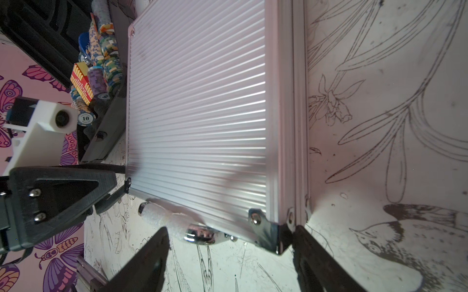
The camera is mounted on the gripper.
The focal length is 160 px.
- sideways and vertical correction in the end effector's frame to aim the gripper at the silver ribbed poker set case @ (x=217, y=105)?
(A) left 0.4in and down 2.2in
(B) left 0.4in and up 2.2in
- B
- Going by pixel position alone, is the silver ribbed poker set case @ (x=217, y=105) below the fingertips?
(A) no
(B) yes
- A
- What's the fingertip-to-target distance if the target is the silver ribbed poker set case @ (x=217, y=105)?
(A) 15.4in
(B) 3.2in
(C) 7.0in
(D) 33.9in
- B
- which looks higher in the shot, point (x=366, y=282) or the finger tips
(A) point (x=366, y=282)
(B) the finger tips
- B
